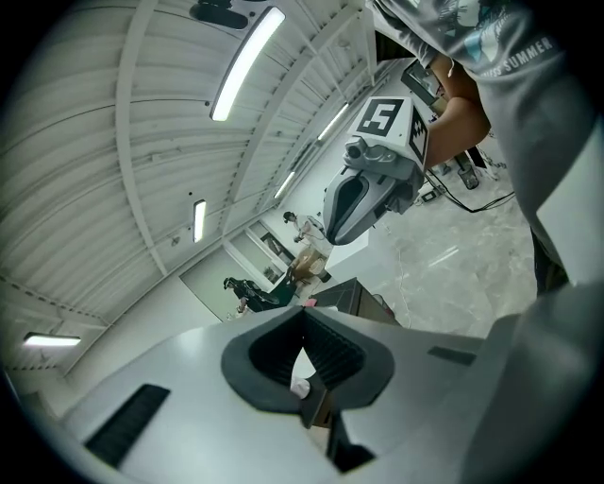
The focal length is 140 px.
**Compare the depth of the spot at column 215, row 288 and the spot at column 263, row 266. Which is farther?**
spot at column 263, row 266

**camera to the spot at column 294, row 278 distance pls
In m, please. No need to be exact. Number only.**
3.7

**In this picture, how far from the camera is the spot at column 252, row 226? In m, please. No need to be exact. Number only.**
4.8

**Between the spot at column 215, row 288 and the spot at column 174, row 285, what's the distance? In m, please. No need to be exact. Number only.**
1.0

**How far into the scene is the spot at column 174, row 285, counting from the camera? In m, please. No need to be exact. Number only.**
2.5

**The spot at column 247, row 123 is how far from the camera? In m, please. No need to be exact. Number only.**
1.6

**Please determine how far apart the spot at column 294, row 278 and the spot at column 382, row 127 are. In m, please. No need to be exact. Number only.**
3.8

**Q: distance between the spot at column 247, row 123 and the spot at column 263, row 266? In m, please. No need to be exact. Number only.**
3.8

